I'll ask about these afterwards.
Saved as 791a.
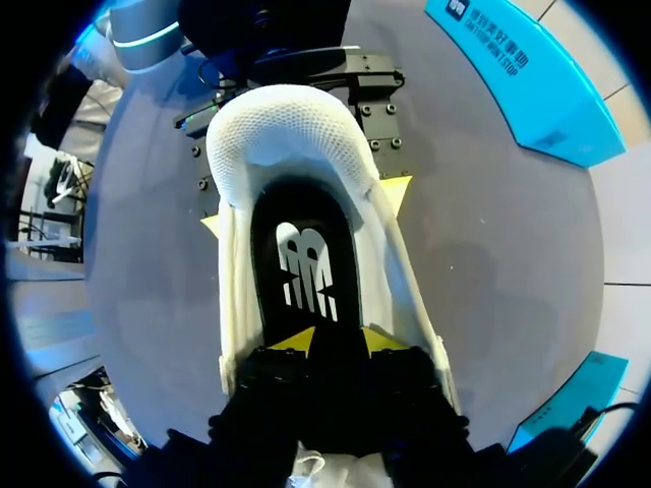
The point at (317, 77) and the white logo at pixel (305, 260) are 97 millimetres apart.
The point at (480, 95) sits 175 millimetres from the camera.
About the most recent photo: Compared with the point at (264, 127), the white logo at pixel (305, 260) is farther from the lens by 68 millimetres.
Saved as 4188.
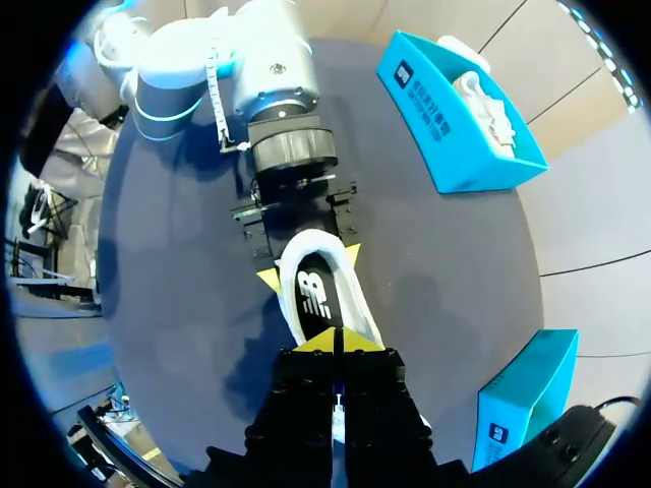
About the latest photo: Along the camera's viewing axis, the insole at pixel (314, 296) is 233 millimetres out.
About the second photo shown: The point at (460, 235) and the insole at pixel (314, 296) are 281 millimetres apart.
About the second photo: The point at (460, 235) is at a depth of 345 millimetres.
